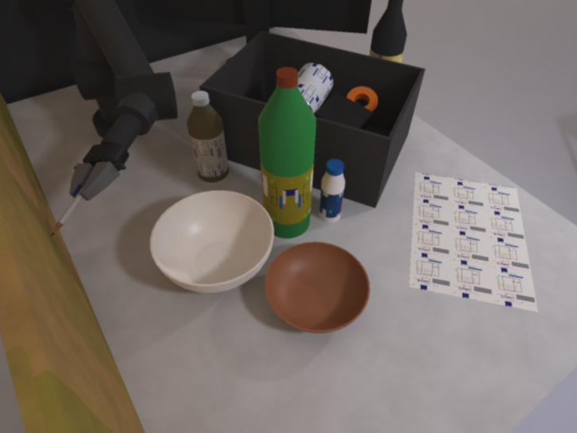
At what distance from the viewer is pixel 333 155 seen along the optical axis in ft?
2.58

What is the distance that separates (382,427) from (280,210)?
14.37 inches

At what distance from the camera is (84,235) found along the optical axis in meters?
0.79

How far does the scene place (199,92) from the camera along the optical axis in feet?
2.53

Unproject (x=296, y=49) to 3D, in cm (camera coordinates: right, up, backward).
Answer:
(1.9, 37.8, -95.7)

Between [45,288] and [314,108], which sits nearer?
[45,288]

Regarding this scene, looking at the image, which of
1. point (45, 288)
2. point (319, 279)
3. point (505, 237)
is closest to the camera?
point (45, 288)

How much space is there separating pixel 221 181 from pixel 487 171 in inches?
22.60

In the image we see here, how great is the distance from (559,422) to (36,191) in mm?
1676

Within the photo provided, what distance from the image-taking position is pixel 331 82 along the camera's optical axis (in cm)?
85.4

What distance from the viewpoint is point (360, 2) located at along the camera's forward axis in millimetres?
972

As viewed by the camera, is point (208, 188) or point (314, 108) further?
point (208, 188)

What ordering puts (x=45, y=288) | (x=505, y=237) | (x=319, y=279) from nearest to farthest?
(x=45, y=288) < (x=319, y=279) < (x=505, y=237)

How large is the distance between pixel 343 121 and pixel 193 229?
0.35 metres

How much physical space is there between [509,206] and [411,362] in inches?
16.18

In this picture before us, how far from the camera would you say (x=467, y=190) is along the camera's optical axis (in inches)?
34.24

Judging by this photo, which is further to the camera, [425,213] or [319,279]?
[425,213]

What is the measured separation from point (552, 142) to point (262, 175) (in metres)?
2.34

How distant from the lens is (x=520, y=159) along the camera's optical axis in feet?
7.53

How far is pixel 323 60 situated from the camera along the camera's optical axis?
94.6 cm

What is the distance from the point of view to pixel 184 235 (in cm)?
76.0

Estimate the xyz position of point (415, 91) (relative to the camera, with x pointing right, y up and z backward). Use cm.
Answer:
(25.0, 24.6, -82.5)

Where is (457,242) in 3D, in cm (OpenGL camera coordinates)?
(31.4, -4.9, -77.9)
